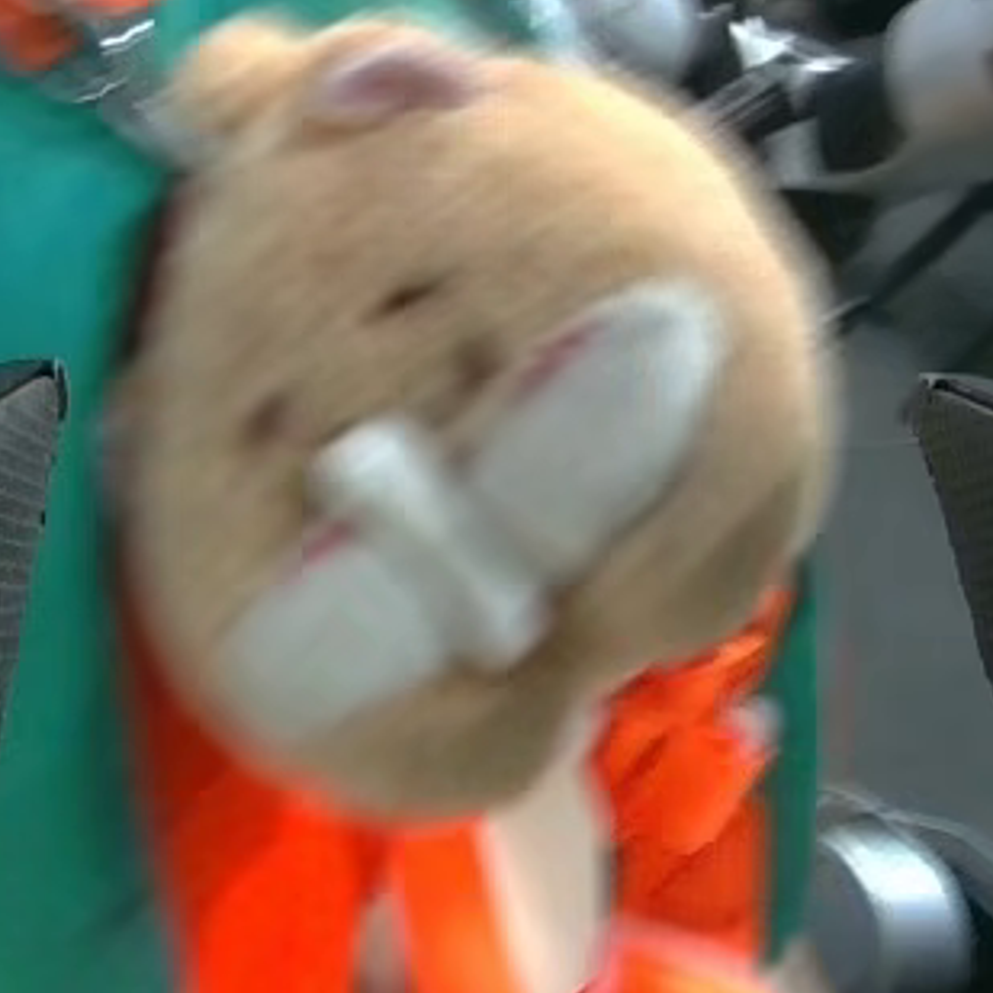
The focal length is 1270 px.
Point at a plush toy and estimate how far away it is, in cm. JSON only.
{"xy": [474, 422], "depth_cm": 12.4}
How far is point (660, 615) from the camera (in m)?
0.12
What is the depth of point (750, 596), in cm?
12.9
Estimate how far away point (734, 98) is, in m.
0.34
